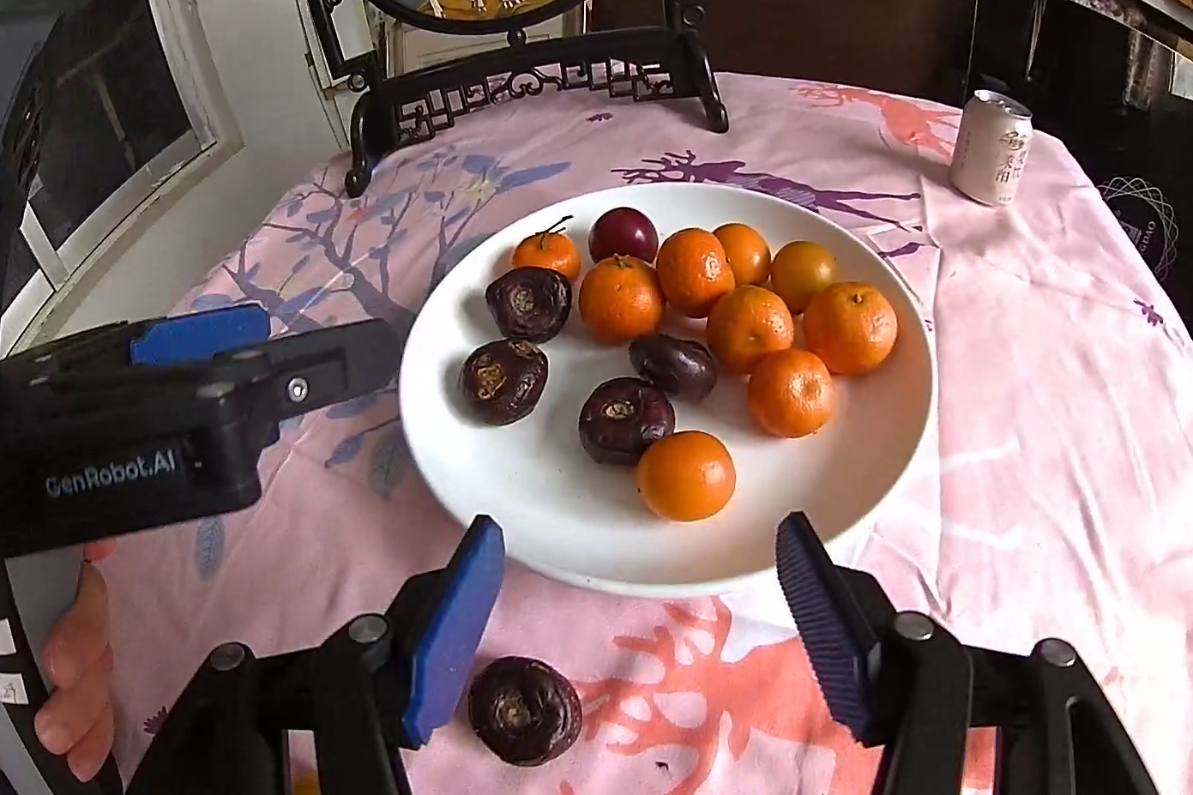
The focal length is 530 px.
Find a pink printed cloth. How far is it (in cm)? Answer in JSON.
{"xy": [1037, 430], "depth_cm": 21.8}
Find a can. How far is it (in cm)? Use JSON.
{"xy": [990, 149], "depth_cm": 32.4}
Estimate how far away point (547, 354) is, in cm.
27.2
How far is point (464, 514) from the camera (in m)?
0.184
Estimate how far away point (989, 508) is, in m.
0.198
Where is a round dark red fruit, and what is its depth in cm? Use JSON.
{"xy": [623, 235], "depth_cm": 28.7}
